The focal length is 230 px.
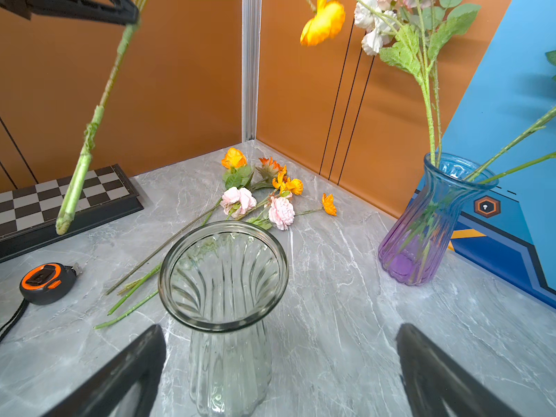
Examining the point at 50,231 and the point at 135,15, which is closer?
the point at 135,15

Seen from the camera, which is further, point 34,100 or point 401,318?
point 34,100

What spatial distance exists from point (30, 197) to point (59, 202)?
0.06 meters

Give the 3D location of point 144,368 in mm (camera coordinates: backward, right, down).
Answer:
(-83, -46, 52)

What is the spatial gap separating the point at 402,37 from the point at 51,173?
792 millimetres

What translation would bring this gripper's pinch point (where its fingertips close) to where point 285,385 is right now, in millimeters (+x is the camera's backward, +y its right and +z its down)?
(-222, 10, 172)

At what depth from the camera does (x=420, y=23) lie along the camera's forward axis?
1.129ft

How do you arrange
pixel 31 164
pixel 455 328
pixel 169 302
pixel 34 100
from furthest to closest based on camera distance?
1. pixel 31 164
2. pixel 34 100
3. pixel 455 328
4. pixel 169 302

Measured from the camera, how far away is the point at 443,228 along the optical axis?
384 mm

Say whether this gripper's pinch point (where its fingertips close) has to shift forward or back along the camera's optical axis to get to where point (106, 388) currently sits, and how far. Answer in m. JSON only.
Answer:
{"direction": "back", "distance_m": 0.029}

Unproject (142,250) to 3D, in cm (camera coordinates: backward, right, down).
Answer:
(-45.7, -26.1, 7.5)

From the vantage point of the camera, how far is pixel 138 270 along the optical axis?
42.6 cm

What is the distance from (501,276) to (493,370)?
0.26 metres

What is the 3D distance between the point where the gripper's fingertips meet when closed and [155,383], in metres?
0.05

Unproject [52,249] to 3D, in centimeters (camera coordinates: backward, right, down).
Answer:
(-43.9, -41.5, 7.1)

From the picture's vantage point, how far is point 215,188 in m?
0.63

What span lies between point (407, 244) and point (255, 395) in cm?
33.5

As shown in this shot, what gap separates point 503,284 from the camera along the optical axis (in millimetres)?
483

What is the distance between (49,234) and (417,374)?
59.4 centimetres

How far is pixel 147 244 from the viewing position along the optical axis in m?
0.47

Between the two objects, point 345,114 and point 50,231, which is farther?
point 345,114

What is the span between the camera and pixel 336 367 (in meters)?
0.34

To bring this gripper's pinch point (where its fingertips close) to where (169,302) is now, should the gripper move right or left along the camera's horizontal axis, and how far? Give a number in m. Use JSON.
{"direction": "left", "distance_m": 0.074}

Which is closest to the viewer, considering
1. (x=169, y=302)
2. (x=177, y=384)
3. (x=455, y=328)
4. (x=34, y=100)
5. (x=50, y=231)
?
(x=169, y=302)

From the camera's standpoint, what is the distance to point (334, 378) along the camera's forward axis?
1.080 ft

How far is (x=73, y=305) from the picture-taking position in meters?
0.37

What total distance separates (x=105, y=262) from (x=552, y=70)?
2.669 ft
